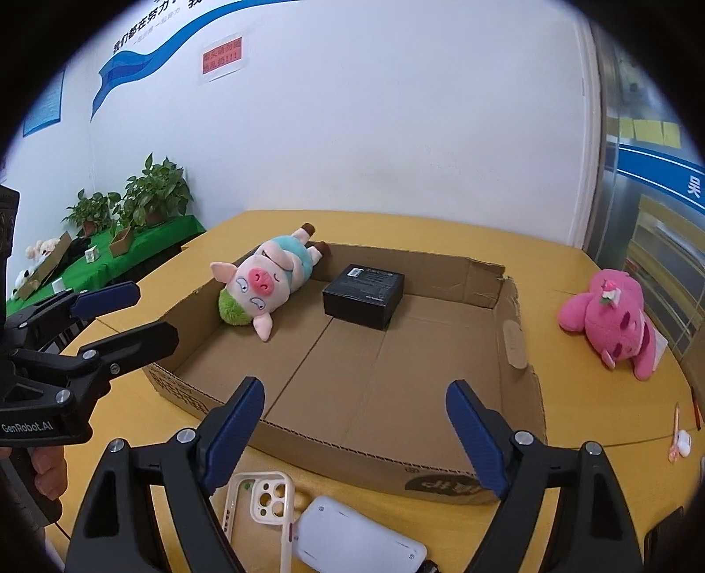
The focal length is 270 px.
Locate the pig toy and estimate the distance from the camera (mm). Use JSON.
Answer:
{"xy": [265, 282], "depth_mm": 352}

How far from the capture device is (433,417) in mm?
266

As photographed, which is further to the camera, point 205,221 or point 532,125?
point 205,221

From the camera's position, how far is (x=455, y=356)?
1.110 ft

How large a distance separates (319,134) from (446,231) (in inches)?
21.53

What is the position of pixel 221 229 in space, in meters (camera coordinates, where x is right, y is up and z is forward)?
(-0.471, 0.270, 0.854)

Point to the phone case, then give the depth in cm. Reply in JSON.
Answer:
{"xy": [260, 507], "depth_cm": 17.9}

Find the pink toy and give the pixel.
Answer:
(613,318)

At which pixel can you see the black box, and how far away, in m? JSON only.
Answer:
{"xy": [364, 296], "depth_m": 0.381}

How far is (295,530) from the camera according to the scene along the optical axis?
0.514 feet

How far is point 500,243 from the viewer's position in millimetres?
698

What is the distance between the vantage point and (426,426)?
25.8cm

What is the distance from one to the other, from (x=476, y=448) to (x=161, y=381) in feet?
0.988

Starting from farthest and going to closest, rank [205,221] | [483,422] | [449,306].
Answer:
[205,221] → [449,306] → [483,422]

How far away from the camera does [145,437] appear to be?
0.750 ft

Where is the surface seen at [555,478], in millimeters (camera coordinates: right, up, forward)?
(62, -53, 53)

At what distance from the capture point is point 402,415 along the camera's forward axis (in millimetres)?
271

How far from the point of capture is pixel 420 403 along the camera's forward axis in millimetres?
283

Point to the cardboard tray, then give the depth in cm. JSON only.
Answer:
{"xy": [511, 353], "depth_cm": 25.2}

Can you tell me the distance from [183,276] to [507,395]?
2.255ft

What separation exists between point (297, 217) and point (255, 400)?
887mm

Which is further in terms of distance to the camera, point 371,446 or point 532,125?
point 532,125
